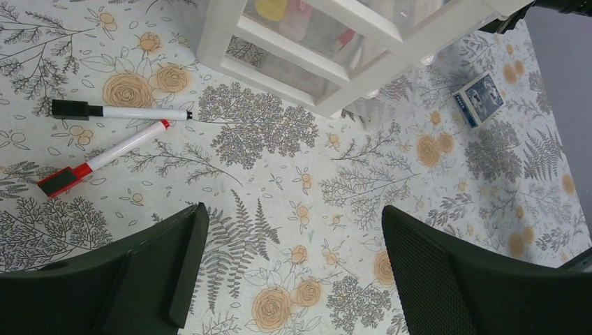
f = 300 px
If only the right half of the picture were kept, would the blue patterned card box seen at column 477, row 98 be cropped out?
No.
Suppose a toy car drives from the blue patterned card box seen at column 477, row 98 straight to the photo's right side. Does it have to cross the middle of the photo?
No.
